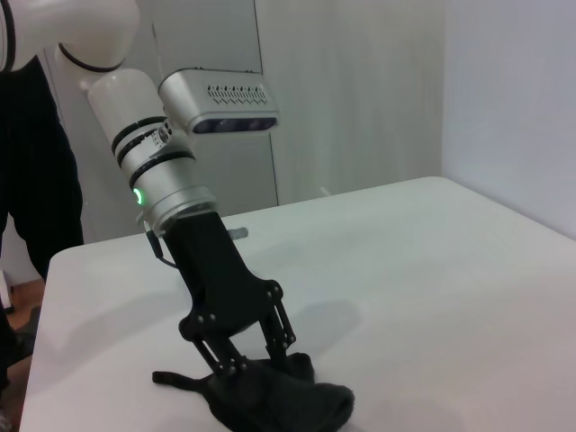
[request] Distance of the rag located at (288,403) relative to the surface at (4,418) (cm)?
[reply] 115.5 cm
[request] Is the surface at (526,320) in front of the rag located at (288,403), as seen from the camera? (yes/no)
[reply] no
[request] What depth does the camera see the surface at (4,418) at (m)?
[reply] 1.264 m
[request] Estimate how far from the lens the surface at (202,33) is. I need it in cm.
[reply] 198.6 cm
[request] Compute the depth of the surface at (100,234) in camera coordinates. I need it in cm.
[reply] 199.7 cm
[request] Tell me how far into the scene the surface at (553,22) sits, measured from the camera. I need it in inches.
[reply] 23.9 in
